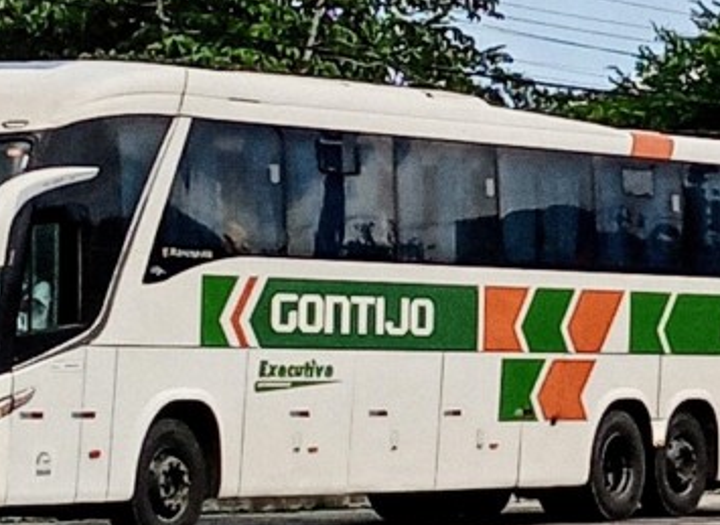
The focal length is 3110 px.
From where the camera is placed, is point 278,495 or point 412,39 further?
point 412,39

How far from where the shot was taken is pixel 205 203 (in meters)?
21.4

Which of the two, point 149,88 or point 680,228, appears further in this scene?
point 680,228

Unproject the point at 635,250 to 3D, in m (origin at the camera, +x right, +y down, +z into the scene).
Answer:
(2.31, -0.10, 26.14)

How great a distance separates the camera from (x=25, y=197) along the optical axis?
19.8 meters

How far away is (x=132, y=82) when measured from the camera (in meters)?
21.0

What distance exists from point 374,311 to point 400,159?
4.01 ft

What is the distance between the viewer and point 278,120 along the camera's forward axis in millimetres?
22319

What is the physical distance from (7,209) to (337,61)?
74.9 ft

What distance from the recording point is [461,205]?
2417 cm

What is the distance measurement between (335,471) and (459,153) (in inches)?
114

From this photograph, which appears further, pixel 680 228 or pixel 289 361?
pixel 680 228

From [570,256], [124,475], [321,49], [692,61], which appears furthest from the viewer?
[692,61]

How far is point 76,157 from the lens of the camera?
2037 centimetres

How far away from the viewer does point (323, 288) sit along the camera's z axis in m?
22.7

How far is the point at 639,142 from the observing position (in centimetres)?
2652

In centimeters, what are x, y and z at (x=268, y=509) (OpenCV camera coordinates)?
(-87, 235, 2946)

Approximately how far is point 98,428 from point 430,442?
4120 mm

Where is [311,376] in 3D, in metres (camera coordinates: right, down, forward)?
(-0.36, 0.83, 22.67)

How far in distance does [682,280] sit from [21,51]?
59.2 feet

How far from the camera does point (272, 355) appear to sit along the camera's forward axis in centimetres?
2221

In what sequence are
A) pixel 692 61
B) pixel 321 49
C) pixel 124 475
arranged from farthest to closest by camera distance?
pixel 692 61, pixel 321 49, pixel 124 475

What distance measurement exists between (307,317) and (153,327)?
1858 mm
